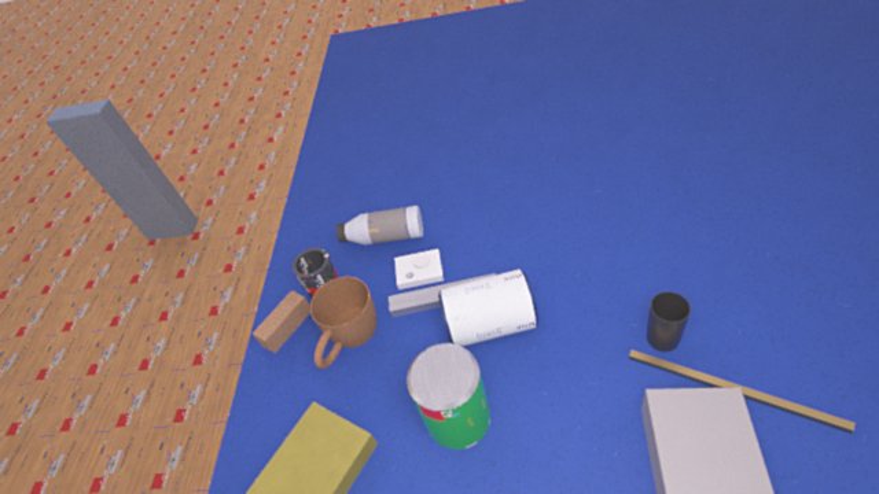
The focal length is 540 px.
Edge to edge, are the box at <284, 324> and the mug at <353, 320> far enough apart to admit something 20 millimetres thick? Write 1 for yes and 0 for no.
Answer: 1
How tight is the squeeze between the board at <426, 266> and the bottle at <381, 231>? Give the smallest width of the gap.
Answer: about 30 millimetres
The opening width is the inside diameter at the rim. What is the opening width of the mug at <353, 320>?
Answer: about 76 millimetres
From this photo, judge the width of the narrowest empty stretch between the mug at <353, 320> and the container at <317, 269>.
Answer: about 23 millimetres
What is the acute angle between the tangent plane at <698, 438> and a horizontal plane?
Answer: about 0°
